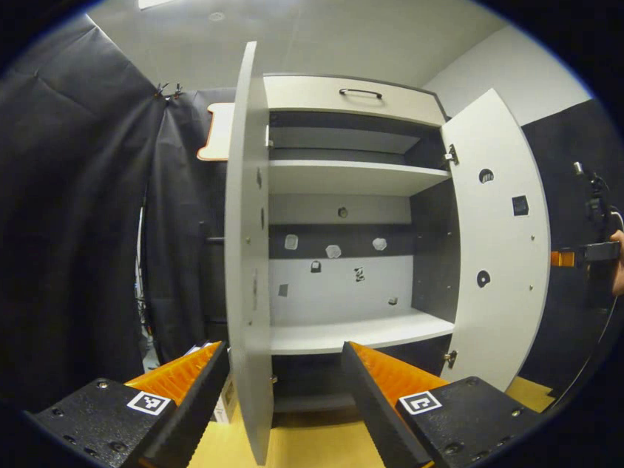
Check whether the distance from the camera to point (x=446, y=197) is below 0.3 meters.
No.

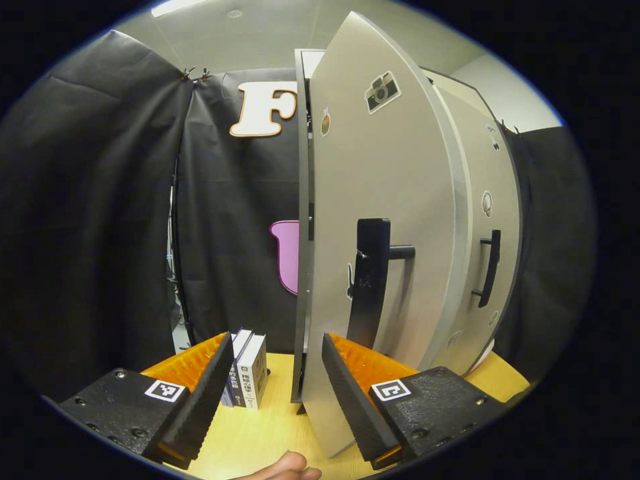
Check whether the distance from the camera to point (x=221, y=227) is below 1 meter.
Yes.

